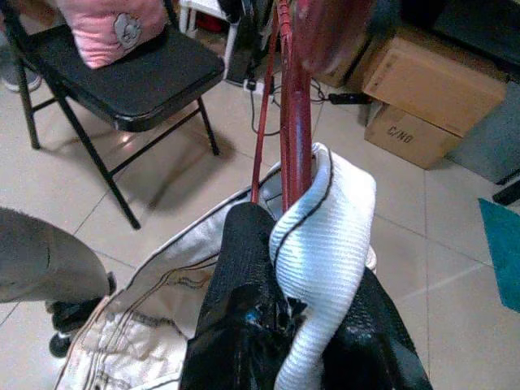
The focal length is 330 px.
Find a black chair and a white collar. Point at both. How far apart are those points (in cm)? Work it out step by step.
Black chair: pixel (121, 73), depth ~ 80.3 cm
White collar: pixel (325, 244), depth ~ 6.0 cm
Offset in the image plane ~ 46.2 cm
Depth offset = 80.3 - 6.0 = 74.3 cm
Total distance = sqrt(offset in the image plane**2 + depth offset**2) = sqrt(46.2**2 + 74.3**2) = 87.5 cm
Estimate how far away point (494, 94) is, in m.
1.15
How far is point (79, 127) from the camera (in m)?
0.81
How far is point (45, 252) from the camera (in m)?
0.34
